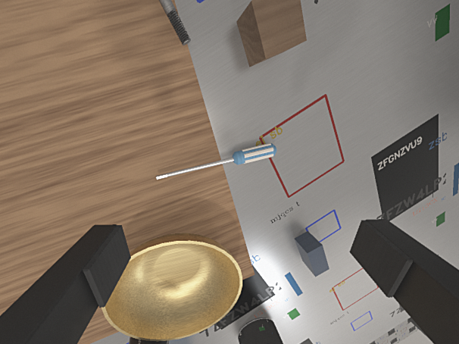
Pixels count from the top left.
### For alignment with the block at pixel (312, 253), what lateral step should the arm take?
Probably 10.6 centimeters to the right.

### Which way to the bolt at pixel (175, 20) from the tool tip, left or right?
I'm going with left.

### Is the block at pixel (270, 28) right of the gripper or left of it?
The block at pixel (270, 28)? right.

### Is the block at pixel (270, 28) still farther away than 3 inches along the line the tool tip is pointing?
Yes

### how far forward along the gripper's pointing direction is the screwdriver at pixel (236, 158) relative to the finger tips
Something like 11.0 centimeters.

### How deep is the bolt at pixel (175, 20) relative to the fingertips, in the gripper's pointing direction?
11.0 centimeters forward.

